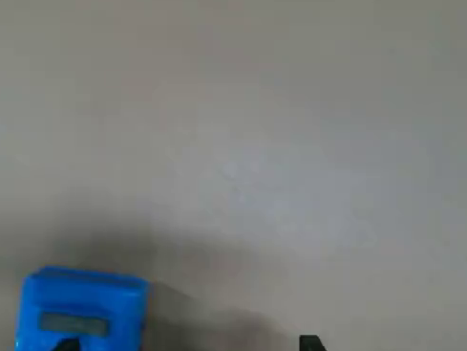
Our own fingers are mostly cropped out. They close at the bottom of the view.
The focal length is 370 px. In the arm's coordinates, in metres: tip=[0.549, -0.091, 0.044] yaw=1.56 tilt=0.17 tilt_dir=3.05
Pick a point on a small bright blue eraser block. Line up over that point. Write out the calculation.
Small bright blue eraser block: at (96, 308)
Where the gripper would land: (197, 317)
Offset right in the image ~ -0.043 m
Offset up in the image ~ 0.013 m
Image right, in the arm's axes = (cos(yaw), sin(yaw)) = (cos(1.56), sin(1.56)) = (0.011, 1.000)
Image up, in the arm's axes = (-sin(yaw), cos(yaw)) = (-1.000, 0.011)
Move = offset right * image right + offset up * image up = -0.043 * (0.011, 1.000) + 0.013 * (-1.000, 0.011) = (-0.013, -0.043) m
Target = tip + move = (0.549, -0.091) + (-0.013, -0.043) = (0.536, -0.134) m
Length of the move = sqrt((-0.013)**2 + (-0.043)**2) = 0.045 m
Already lined up (within 0.02 m)? 0.045 >= 0.02, so no
